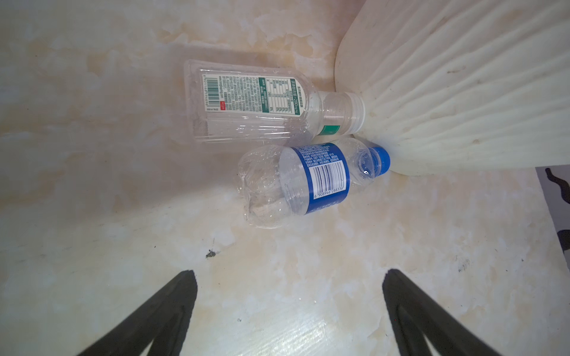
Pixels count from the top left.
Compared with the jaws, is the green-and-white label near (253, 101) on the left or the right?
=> Left.
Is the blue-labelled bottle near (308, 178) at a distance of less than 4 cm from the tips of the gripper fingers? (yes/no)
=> No.
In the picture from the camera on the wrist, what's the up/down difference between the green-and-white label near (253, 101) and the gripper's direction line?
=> Up 6.4 cm.
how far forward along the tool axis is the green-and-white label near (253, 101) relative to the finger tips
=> 9.1 cm.
